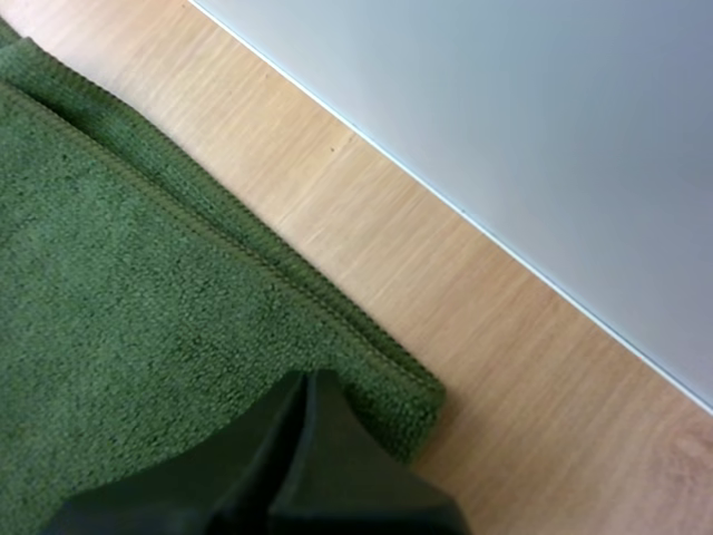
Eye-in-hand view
The spot at pixel x=426, y=437 sits four inches from the camera.
The spot at pixel x=431, y=105 lies at roughly six inches from the camera.
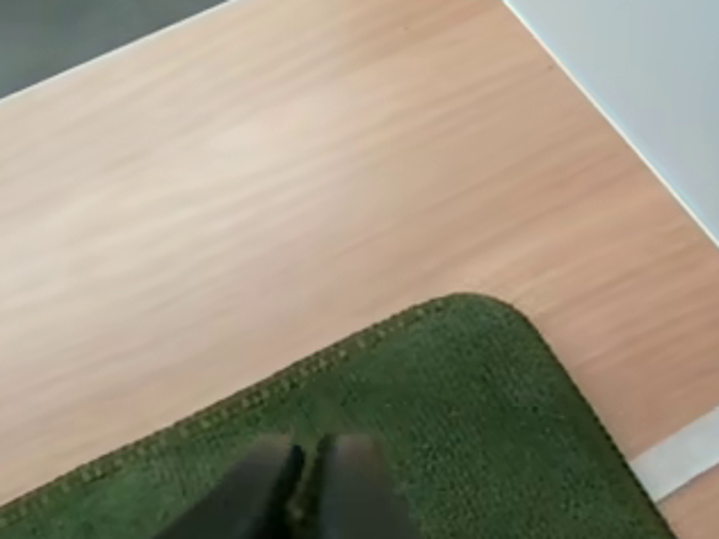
The spot at pixel x=523, y=398 sits nine inches from the camera.
The spot at pixel x=206, y=298 lies at roughly ten inches from the camera.
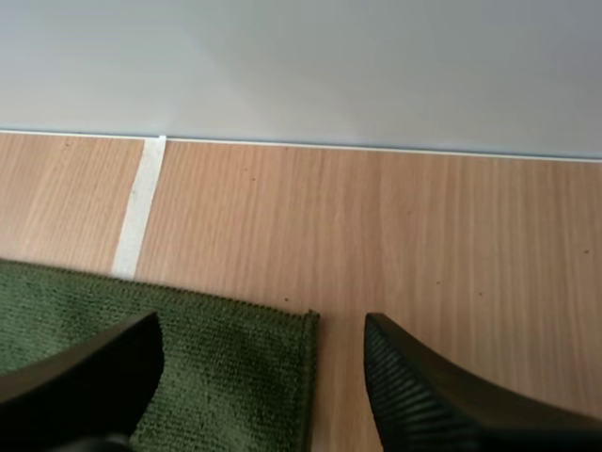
The spot at pixel x=342, y=392 sits five inches from the camera.
The spot at pixel x=389, y=408 lies at roughly three inches from the camera.
